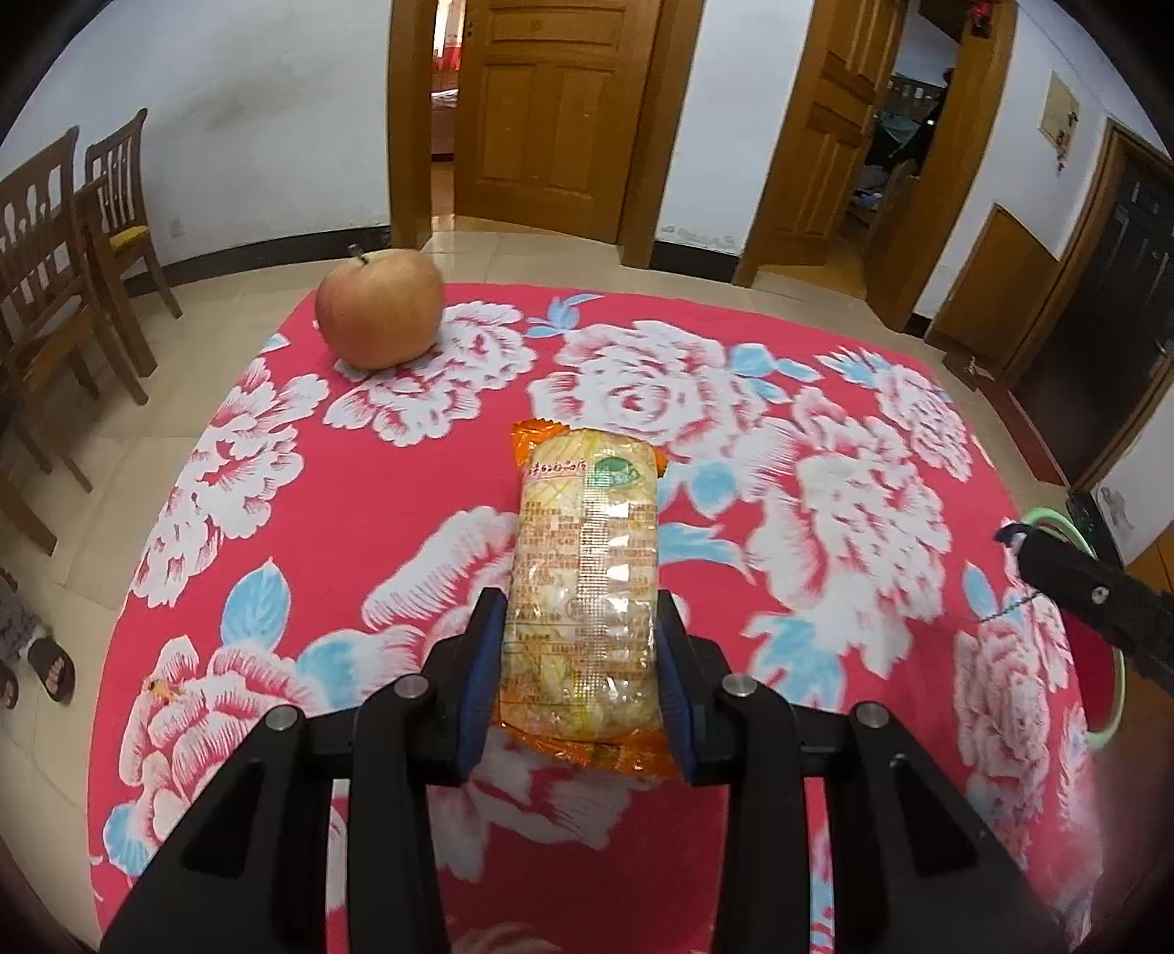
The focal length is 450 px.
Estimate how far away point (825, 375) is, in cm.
27.9
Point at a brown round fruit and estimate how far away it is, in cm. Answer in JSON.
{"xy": [376, 310], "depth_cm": 18.9}
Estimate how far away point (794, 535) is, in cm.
18.8
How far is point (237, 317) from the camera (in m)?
1.17
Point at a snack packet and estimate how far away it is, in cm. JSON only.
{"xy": [577, 693], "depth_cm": 10.0}
